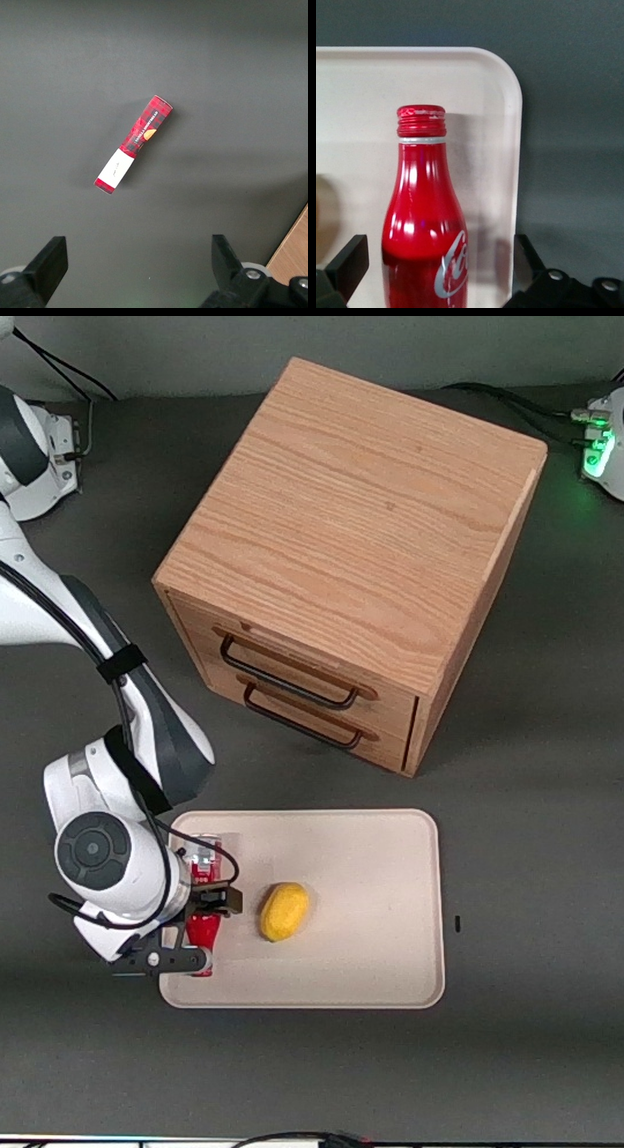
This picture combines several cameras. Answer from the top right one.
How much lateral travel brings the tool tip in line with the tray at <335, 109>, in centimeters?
left by 7.5 cm
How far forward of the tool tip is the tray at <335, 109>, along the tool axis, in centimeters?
3.1 cm
